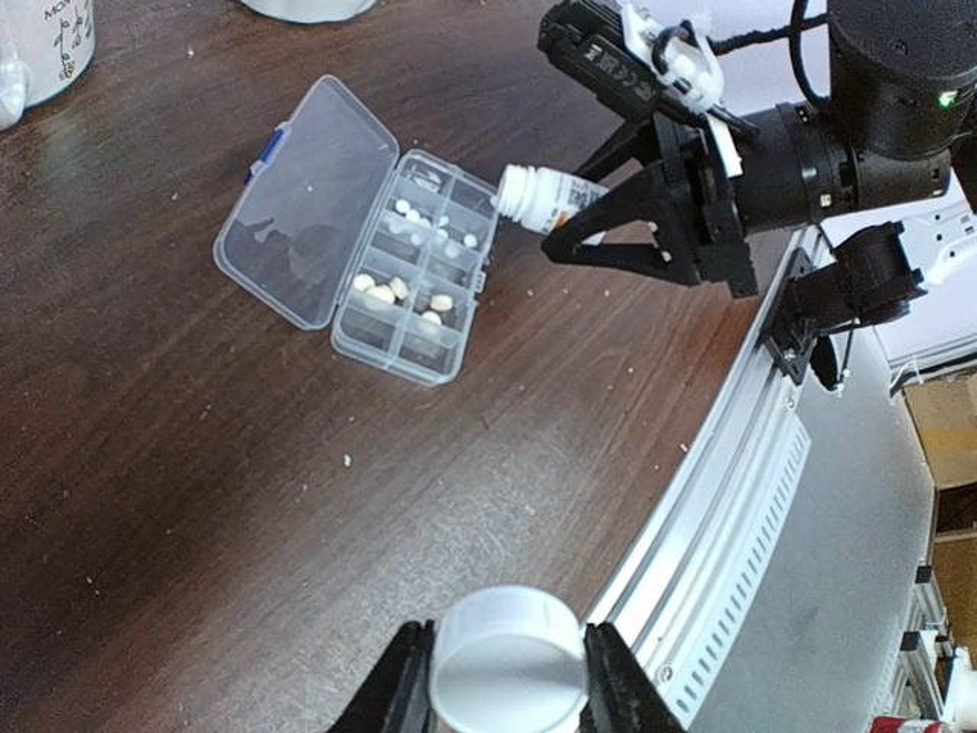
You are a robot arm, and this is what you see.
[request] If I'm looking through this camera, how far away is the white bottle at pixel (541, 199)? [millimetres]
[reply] 239 mm
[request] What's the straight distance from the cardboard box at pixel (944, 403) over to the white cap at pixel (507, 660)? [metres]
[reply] 0.85 m
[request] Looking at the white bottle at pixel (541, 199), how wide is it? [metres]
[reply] 0.04 m
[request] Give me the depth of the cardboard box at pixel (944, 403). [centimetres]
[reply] 59 cm
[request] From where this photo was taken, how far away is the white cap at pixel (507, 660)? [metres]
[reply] 0.08 m
